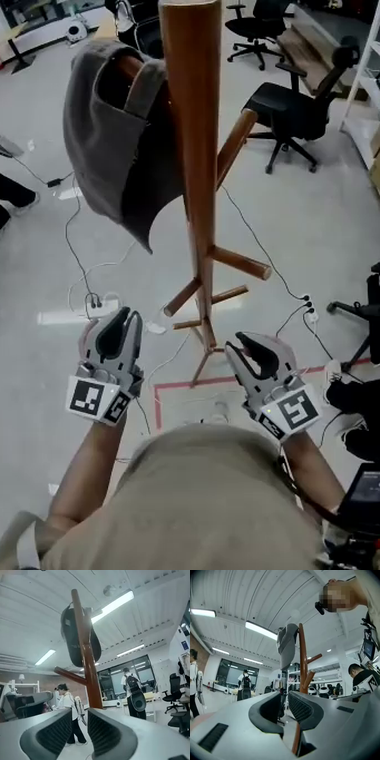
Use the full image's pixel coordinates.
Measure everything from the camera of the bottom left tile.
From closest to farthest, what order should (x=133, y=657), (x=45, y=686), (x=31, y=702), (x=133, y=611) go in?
(x=31, y=702) → (x=133, y=611) → (x=45, y=686) → (x=133, y=657)

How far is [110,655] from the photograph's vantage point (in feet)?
14.79

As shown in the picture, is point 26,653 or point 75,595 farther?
point 26,653

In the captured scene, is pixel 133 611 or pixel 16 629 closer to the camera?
pixel 16 629

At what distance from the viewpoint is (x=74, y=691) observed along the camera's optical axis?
16.396 feet

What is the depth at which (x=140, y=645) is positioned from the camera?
3.20 m

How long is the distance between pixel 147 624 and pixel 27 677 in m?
5.31

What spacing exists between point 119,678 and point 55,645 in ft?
13.71

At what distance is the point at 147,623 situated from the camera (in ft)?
8.23

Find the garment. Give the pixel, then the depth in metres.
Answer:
(73, 633), 0.291 metres

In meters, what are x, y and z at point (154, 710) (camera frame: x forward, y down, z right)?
(2.306, 1.400, 1.939)

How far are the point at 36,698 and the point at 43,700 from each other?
2.0 cm

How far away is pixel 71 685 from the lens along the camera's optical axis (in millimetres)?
4977

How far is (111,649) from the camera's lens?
367.9 centimetres

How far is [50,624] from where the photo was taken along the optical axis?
1.72 meters

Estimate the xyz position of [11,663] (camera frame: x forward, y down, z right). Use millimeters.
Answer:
(2222, -92, -3018)

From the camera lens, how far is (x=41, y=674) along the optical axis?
377.7 cm

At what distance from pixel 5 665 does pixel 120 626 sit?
4.34 m
